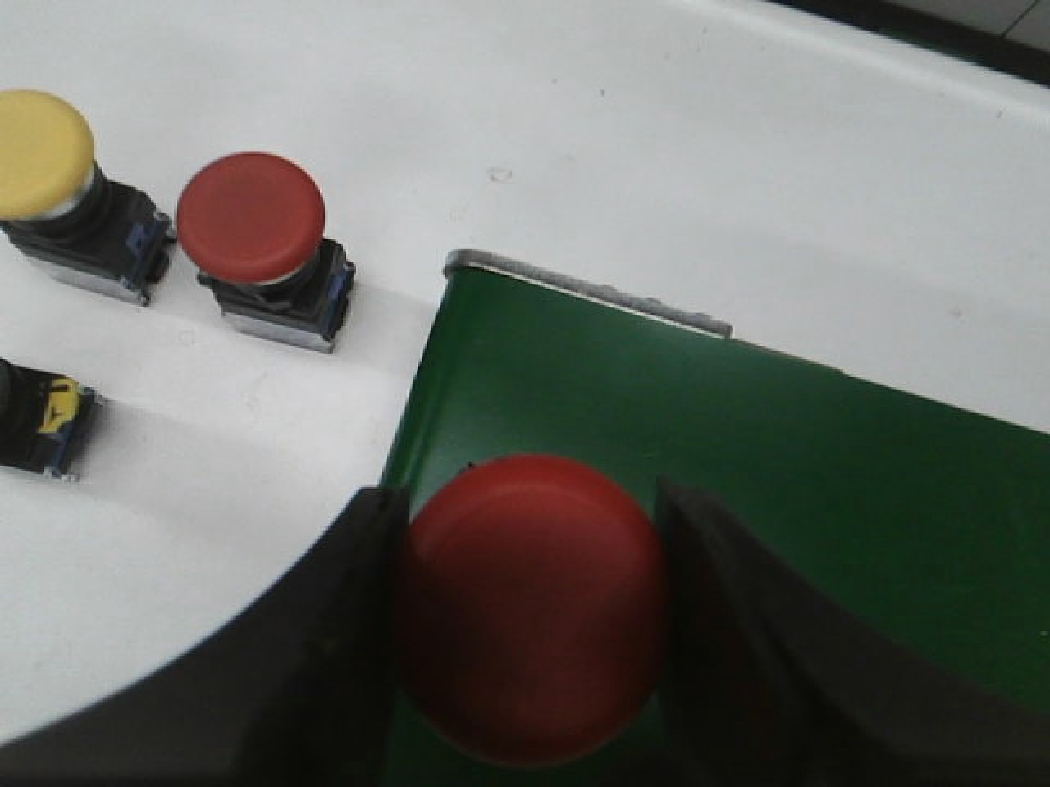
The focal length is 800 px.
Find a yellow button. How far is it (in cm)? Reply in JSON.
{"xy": [45, 138], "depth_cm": 21.8}
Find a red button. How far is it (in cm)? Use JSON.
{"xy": [250, 209], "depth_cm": 21.8}
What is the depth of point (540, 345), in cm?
21.7
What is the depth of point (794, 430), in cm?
21.8
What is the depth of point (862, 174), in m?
0.33
